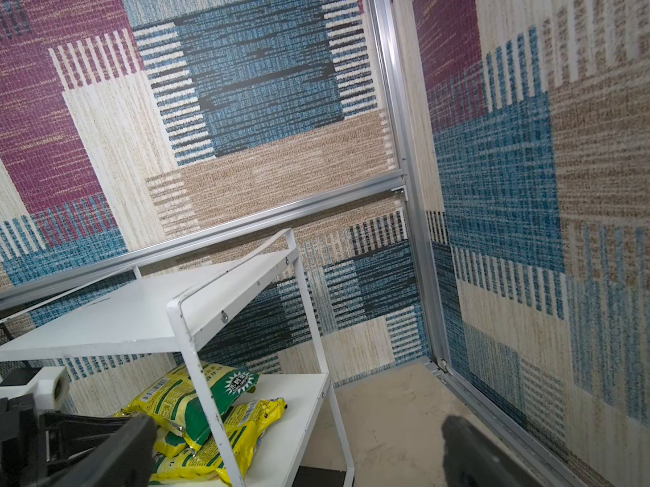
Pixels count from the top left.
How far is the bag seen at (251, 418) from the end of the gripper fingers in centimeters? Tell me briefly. Estimated at 26 cm.
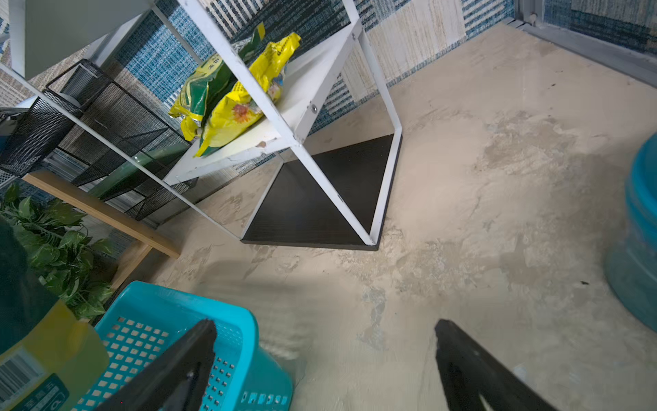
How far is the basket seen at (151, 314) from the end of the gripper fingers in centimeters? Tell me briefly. Estimated at 37 cm.
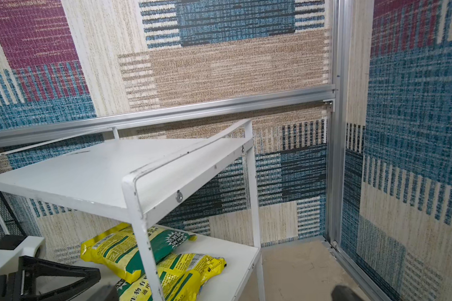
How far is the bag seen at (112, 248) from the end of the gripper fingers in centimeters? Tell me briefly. Estimated at 34 cm.
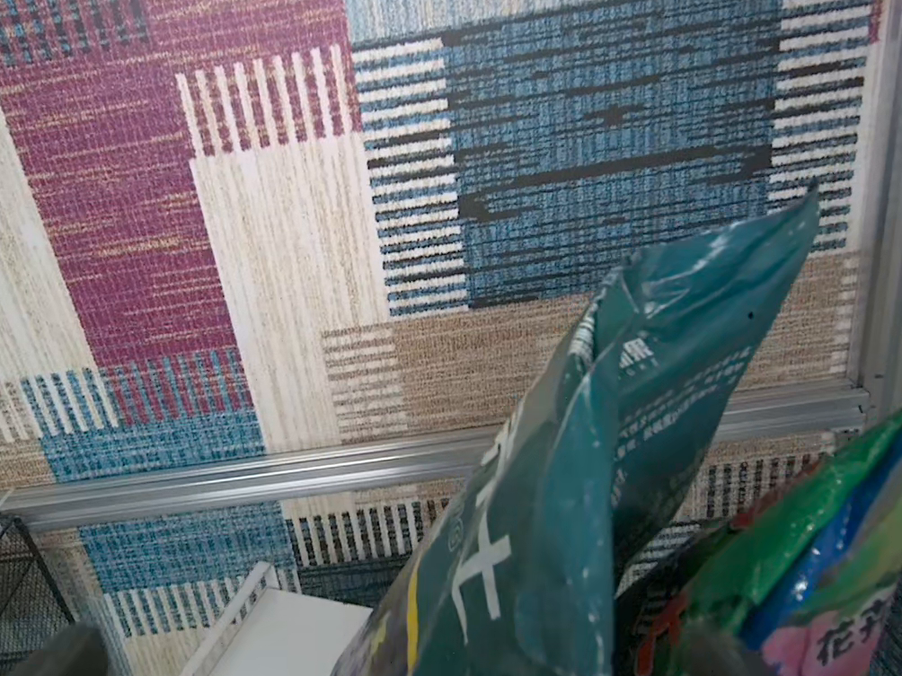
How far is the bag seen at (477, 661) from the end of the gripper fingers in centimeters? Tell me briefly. Estimated at 9 cm.
